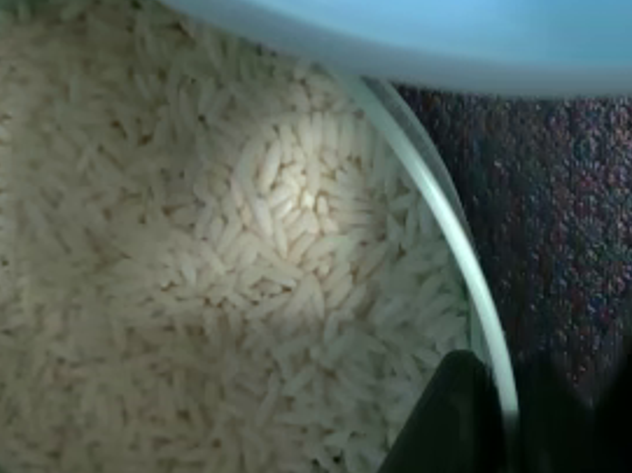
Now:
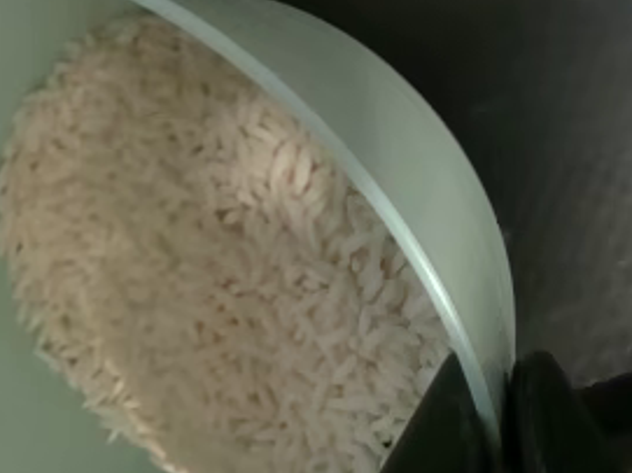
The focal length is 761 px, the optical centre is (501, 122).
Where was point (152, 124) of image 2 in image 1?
moved
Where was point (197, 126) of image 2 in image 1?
moved
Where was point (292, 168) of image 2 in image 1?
moved
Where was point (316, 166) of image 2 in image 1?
moved
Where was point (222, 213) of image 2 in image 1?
moved
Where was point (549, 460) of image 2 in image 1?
on the gripper
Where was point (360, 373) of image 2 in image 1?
moved
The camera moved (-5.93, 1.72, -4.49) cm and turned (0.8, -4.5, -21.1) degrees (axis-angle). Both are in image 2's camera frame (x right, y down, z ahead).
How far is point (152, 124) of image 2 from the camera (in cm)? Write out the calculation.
Same point in image 1: it moved, so can't triangulate
Estimated depth ≈ 11.2 cm
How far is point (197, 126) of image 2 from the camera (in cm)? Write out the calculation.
Same point in image 1: it moved, so can't triangulate
Estimated depth ≈ 11.0 cm
